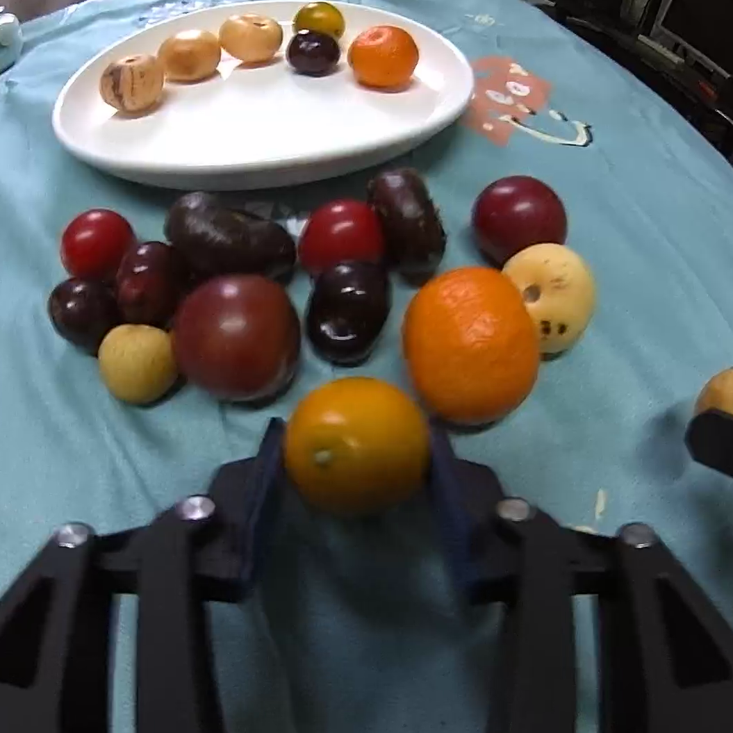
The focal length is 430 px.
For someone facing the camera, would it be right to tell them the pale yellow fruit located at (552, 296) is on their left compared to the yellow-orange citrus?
Yes.
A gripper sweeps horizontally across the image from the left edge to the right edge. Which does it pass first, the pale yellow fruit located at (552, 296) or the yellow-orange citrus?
The yellow-orange citrus.
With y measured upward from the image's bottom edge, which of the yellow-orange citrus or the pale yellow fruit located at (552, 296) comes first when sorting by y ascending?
The yellow-orange citrus.
